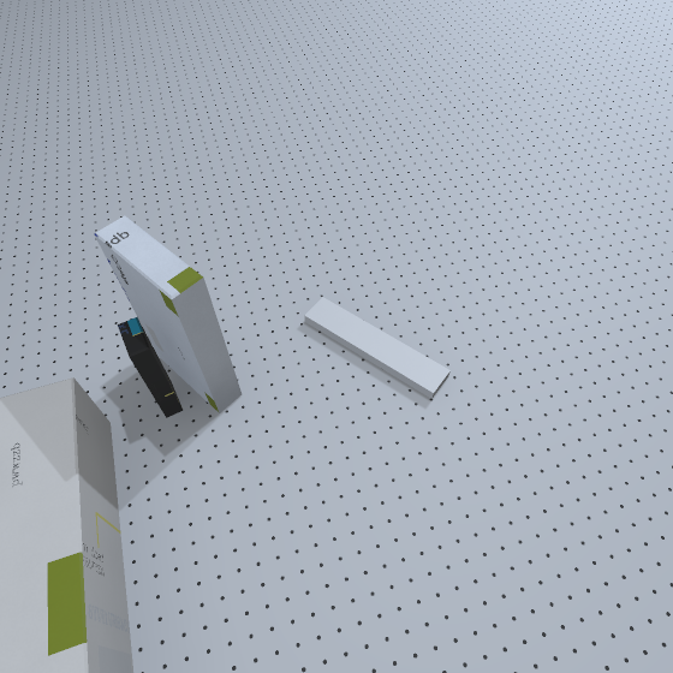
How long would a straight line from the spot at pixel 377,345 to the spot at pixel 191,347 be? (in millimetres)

103 millimetres

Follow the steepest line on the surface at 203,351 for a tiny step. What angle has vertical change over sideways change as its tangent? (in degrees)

90 deg

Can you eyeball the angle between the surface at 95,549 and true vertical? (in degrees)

0 deg

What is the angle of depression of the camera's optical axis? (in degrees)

54 deg

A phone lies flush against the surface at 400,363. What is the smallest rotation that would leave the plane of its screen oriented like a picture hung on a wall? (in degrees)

89 deg

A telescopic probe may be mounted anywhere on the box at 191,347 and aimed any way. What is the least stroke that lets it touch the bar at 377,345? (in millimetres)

55 millimetres

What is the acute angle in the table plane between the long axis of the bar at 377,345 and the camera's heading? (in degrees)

51 deg

